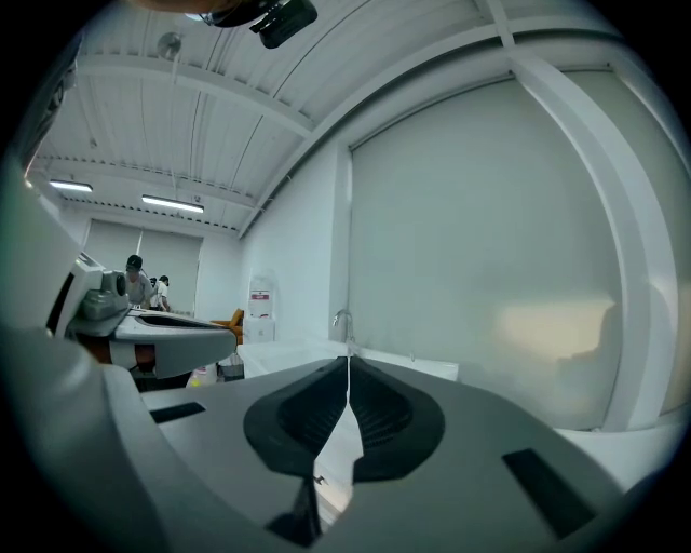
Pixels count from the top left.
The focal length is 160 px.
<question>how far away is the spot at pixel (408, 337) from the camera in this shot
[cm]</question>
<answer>Approximately 81.0 centimeters</answer>
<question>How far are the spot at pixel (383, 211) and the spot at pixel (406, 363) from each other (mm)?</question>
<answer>Approximately 927 millimeters</answer>
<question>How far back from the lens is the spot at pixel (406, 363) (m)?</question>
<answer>Approximately 0.657 meters</answer>
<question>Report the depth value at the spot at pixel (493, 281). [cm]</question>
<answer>Approximately 56.7 centimeters</answer>
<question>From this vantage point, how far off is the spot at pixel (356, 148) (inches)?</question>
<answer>Approximately 54.8 inches</answer>
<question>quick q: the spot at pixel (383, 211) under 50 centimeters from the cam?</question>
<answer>No</answer>
